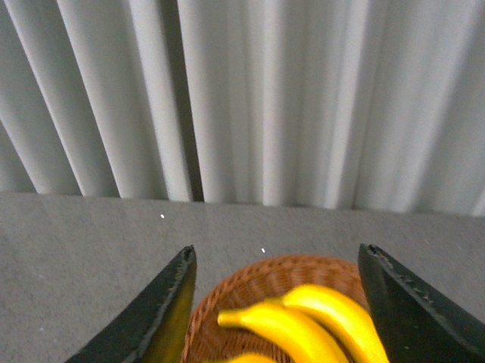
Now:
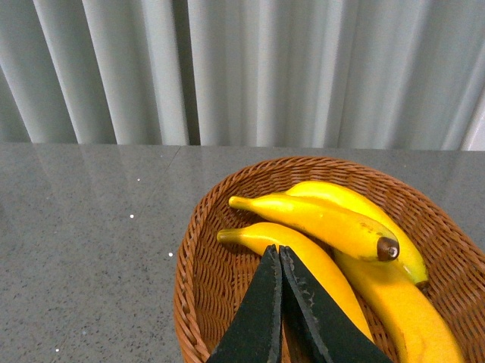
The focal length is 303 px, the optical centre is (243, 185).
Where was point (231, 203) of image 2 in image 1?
[220, 322]
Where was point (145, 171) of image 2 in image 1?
[143, 240]
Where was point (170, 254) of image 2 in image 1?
out of view
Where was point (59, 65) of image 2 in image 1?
[58, 124]
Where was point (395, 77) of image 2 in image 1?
[419, 139]
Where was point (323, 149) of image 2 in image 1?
[335, 211]
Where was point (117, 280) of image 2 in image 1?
out of view
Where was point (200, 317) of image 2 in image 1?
out of view
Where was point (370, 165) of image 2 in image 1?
[386, 239]
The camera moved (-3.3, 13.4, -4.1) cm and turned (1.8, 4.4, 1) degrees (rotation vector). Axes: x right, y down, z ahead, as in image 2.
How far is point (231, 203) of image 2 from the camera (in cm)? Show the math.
In image 1: (220, 322)
Lens distortion: small
Corrected for the turn = (220, 322) rotated by (-1.8, -4.4, -1) degrees = (198, 335)
Parallax in y = 335 − 203 = 132 px
Pixels from centre = 335 − 185 = 150 px
Depth = (focal length × move down − pixels from centre × move ahead) ÷ parallax = (303 × 13.4 − 150 × (-4.1)) ÷ 132 = (4060.2 − (-615)) ÷ 132 = 4675.2 ÷ 132 = 35.4 cm
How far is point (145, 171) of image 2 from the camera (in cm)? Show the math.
In image 1: (143, 240)
Lens distortion: small
Corrected for the turn = (143, 240) rotated by (-1.8, -4.4, -1) degrees = (117, 254)
Parallax in y = 254 − 171 = 83 px
Pixels from centre = 254 − 185 = 69 px
Depth = (focal length × move down − pixels from centre × move ahead) ÷ parallax = (303 × 13.4 − 69 × (-4.1)) ÷ 83 = (4060.2 − (-282.9)) ÷ 83 = 4343.1 ÷ 83 = 52.3 cm
